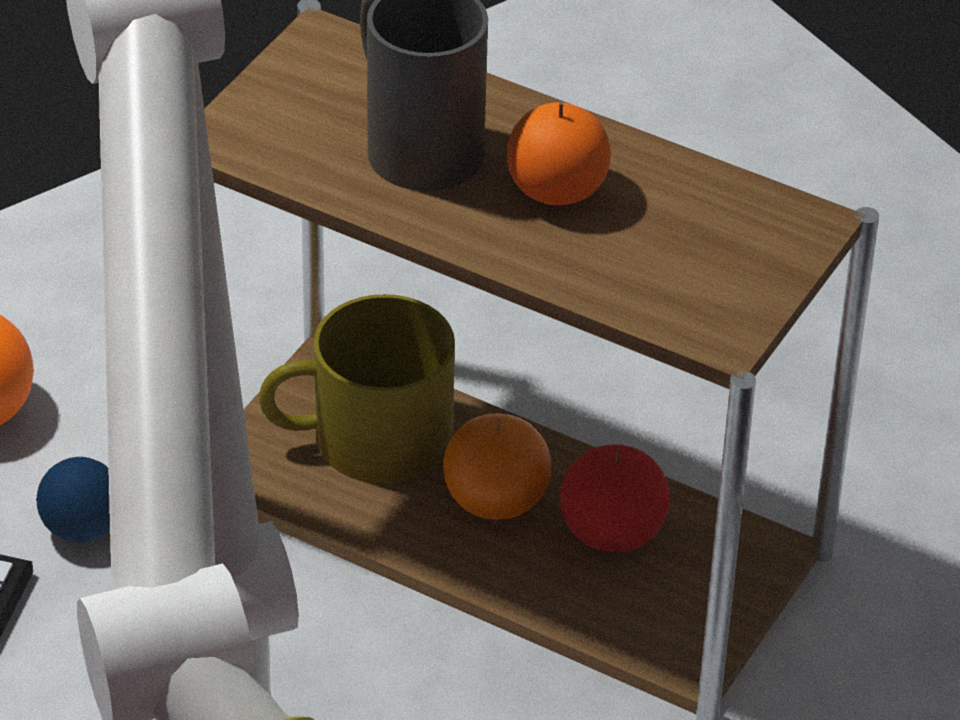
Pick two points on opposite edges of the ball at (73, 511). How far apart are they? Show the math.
Actual size: about 5.3 cm
Edges: (73, 457), (73, 541)
Size in the image = 541 - 457 = 84 px
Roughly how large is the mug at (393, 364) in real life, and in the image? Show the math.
Actual size: about 12.1 cm
Edges: (324, 459), (434, 309)
Size in the image = sqrt((434 - 324)^2 + (459 - 309)^2) = 186 px
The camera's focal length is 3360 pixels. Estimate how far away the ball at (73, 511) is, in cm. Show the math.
Depth = focal length * actual size / size in the image = 3360 * 5.3 / 84 = 212.0 cm
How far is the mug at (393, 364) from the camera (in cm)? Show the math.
Depth = focal length * actual size / size in the image = 3360 * 12.1 / 186 = 218.6 cm
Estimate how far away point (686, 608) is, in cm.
210.6
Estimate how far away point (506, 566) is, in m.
2.128
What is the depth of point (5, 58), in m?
4.014
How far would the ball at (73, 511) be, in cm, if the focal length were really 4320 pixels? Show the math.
Depth = focal length * actual size / size in the image = 4320 * 5.3 / 84 = 272.6 cm
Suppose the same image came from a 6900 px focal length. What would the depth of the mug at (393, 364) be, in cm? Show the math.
Depth = focal length * actual size / size in the image = 6900 * 12.1 / 186 = 448.9 cm
